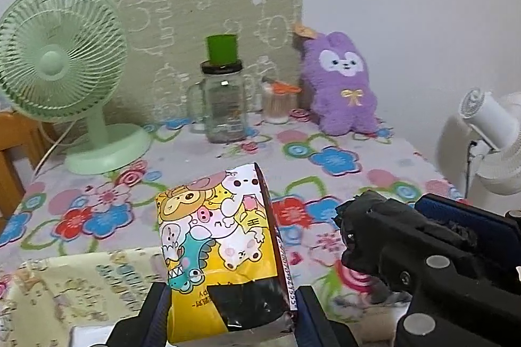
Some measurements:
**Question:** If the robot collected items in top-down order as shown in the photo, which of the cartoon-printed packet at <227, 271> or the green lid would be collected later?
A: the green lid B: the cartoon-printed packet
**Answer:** B

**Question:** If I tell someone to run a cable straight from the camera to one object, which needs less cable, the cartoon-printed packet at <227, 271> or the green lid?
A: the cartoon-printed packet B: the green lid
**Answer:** A

